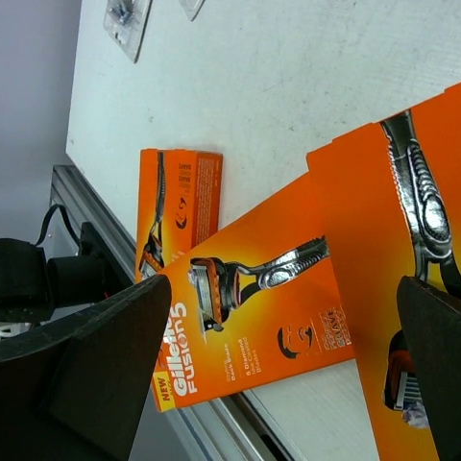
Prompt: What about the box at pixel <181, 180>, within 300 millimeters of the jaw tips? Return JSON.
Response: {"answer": true}

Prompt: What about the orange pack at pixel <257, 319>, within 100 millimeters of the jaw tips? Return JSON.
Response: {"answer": true}

